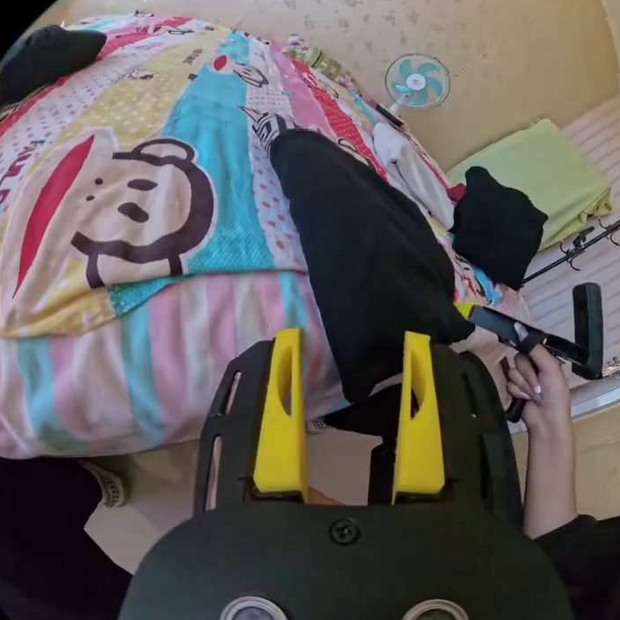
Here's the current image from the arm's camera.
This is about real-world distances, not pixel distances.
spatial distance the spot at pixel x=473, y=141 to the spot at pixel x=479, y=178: 63.3 inches.
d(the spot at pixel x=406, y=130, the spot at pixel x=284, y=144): 63.5 inches.
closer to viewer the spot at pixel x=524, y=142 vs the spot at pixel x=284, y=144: The spot at pixel x=284, y=144.
